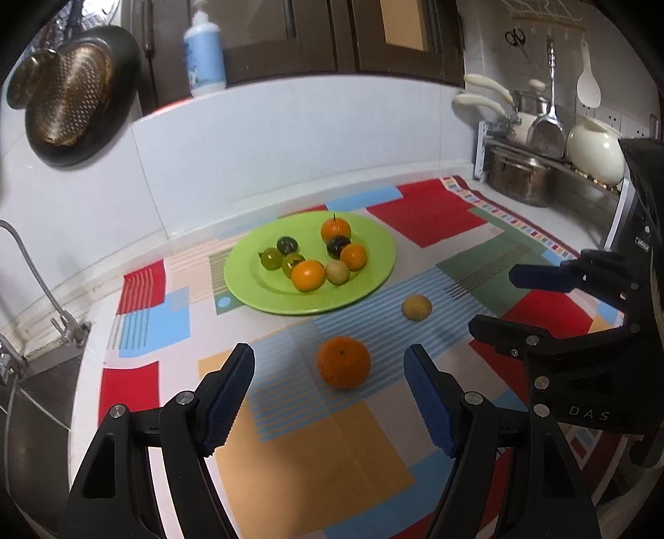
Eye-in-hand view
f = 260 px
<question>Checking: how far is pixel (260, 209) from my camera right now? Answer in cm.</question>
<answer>39.9cm</answer>
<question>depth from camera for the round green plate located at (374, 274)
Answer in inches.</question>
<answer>11.0in</answer>
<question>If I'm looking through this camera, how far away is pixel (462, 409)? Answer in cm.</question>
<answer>6.8cm</answer>
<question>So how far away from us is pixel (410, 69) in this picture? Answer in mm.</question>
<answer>410mm</answer>
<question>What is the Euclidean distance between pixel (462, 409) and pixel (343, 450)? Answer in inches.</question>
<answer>4.8in</answer>
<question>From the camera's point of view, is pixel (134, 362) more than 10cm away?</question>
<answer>Yes</answer>
